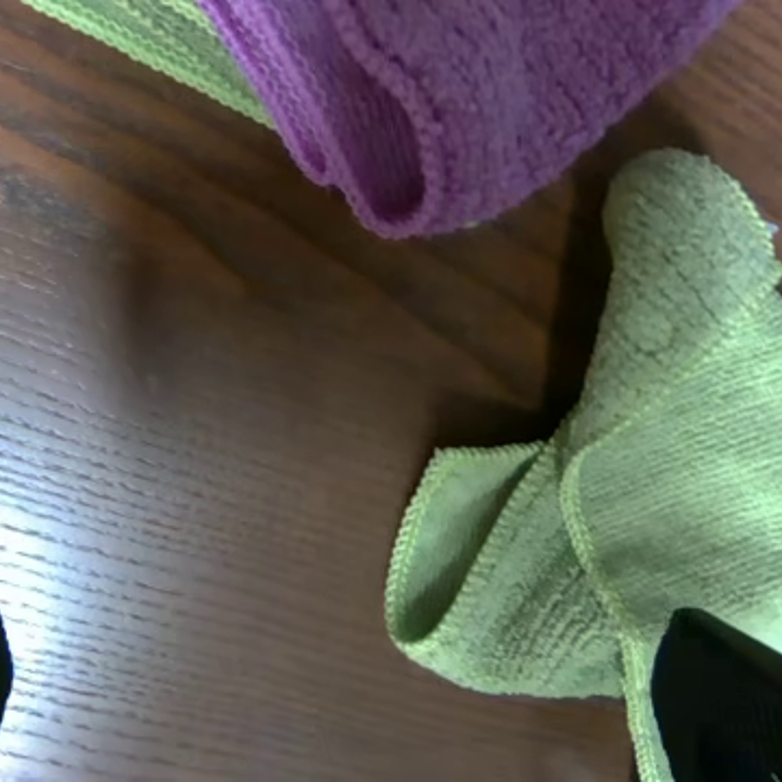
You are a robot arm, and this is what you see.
forward reach from the gripper tips to the purple cloth at <437, 98>:
0.05m
required lateral move for the purple cloth at <437, 98>:
right
vertical error from the tool axis to the purple cloth at <437, 98>, wrist view:
up: 0.07m
